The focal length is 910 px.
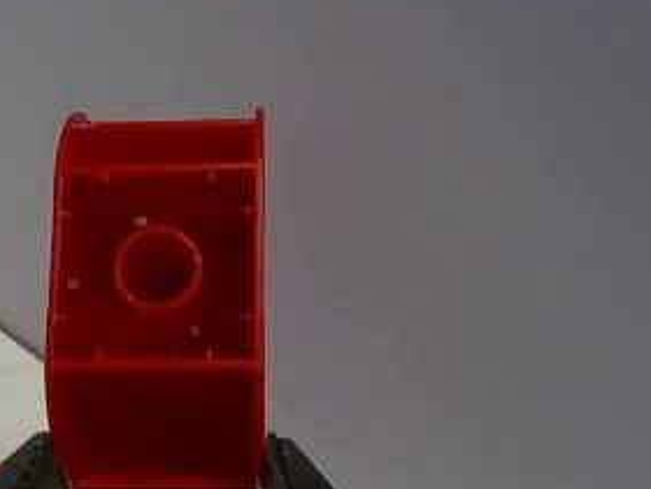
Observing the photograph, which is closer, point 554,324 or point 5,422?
point 554,324

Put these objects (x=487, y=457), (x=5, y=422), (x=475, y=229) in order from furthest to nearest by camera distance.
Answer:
(x=5, y=422) → (x=487, y=457) → (x=475, y=229)

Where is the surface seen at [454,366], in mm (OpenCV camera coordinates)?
(29, 29, 215)

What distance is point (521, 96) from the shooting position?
174 millimetres

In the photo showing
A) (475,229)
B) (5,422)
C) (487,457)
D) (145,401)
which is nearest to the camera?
(145,401)

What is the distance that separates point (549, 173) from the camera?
0.588 ft

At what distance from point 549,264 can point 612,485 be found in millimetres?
57

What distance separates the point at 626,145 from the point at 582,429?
68mm

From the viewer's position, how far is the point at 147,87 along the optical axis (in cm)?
21.8

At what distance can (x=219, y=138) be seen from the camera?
0.486 feet

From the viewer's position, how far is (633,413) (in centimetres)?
19.7

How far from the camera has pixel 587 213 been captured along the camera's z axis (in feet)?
0.589

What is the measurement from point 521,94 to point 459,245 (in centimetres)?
3.6

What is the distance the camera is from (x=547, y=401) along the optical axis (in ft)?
0.677

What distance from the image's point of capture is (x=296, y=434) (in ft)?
0.840

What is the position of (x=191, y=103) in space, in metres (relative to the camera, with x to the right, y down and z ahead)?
(-0.031, -0.032, 0.214)

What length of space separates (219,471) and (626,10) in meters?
0.098

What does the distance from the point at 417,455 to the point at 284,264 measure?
2.38 inches

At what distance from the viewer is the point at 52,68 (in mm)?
231

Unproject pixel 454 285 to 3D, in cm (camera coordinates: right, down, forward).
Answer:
(2.7, 0.9, 20.3)

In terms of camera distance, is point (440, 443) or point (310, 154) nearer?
point (310, 154)

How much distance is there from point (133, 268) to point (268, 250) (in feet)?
0.288

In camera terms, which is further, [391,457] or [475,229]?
[391,457]
